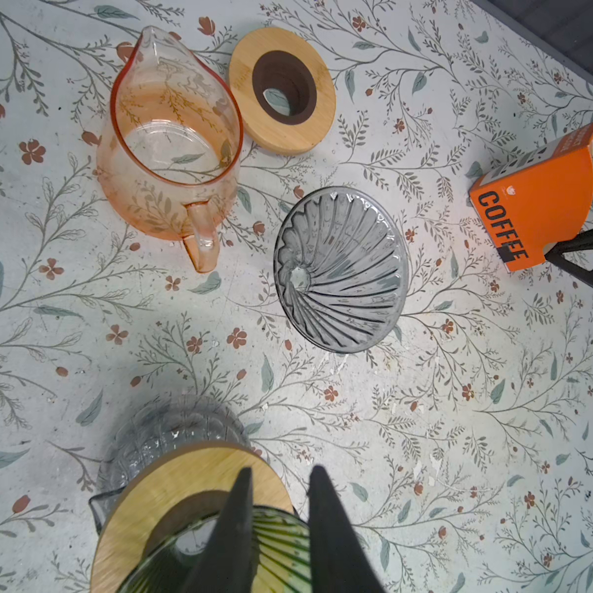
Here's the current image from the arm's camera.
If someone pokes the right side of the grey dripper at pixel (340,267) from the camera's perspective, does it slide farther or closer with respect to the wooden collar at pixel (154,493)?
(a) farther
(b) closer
b
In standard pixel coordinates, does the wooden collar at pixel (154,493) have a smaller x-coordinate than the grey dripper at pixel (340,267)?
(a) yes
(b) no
a
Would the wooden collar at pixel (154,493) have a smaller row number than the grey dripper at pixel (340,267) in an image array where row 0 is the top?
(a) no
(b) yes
a
